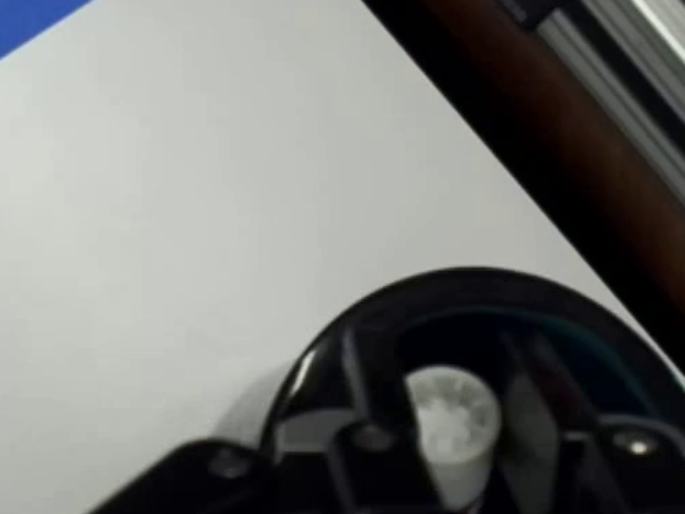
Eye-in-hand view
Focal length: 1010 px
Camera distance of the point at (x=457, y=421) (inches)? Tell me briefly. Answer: The point at (x=457, y=421) sits 6.6 in from the camera.
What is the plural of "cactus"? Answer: Cacti or cactuses
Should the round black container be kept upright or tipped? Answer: Upright
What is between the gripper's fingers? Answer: A white cylindrical object
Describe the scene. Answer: A dark gripper reaches in from the bottom of the view, over a round, glossy black container with a white cylindrical object between the fingers. The container stands on a plain pale surface. There is a patch of blue in the top left corner, and a dark brown edge with metallic strips at the upper right.
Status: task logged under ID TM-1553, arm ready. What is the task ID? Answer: TM-1553
